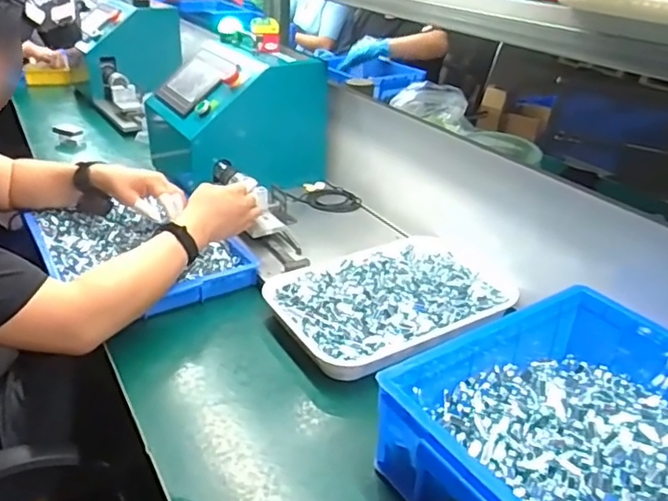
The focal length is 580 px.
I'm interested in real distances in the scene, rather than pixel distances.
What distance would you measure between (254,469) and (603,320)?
18.29 inches

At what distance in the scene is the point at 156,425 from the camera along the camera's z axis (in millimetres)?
690

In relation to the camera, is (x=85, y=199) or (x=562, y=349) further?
(x=85, y=199)

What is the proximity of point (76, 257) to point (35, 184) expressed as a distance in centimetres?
20.7

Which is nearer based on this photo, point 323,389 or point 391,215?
point 323,389

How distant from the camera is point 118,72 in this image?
1678mm

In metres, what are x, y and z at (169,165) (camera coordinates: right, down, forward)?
(-0.381, -0.197, 1.338)

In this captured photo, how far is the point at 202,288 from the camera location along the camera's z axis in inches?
34.90

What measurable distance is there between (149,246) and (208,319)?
141 millimetres

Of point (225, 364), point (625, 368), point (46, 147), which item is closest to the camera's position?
point (625, 368)

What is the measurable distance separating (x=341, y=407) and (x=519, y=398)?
215 millimetres

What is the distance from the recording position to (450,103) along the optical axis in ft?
5.409

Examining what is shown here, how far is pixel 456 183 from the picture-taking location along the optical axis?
102.4cm

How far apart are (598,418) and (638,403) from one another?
6.1 centimetres

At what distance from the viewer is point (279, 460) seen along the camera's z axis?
2.132ft

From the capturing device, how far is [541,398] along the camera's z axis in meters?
0.617

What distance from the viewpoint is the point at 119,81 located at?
1651 mm

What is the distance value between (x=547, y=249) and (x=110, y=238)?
0.718 metres

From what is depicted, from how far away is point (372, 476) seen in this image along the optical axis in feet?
2.069

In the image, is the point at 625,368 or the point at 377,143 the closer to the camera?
the point at 625,368

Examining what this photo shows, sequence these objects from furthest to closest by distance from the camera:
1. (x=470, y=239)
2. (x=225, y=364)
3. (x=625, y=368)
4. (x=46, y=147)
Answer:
1. (x=46, y=147)
2. (x=470, y=239)
3. (x=225, y=364)
4. (x=625, y=368)

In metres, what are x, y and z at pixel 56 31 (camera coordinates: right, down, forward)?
(-0.340, -0.269, 0.707)

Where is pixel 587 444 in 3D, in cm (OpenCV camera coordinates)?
(25.2, 19.3, 57.5)
